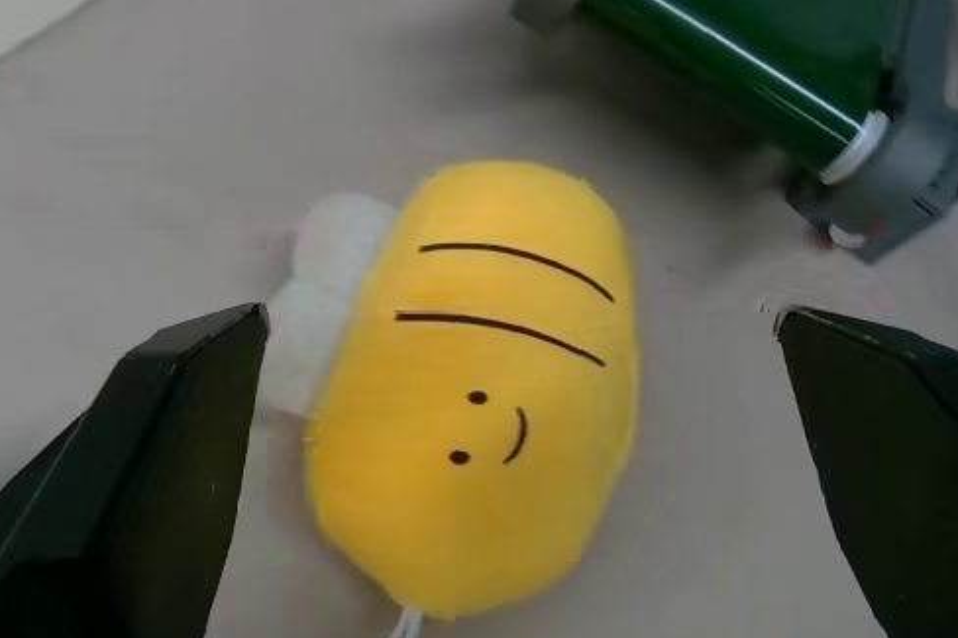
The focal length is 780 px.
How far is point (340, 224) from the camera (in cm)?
17.5
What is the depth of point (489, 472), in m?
0.142
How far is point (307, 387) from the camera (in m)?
0.157
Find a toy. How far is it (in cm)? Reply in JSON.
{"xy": [474, 381], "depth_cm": 14.5}
